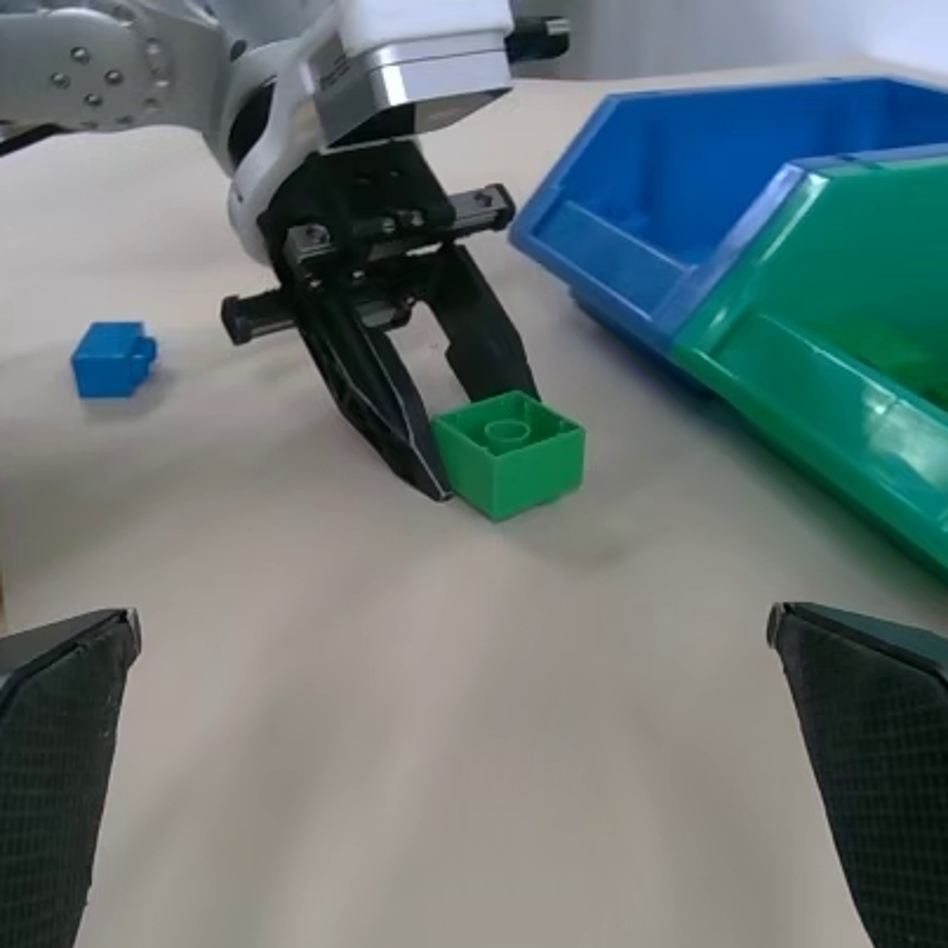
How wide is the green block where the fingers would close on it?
roughly 40 mm
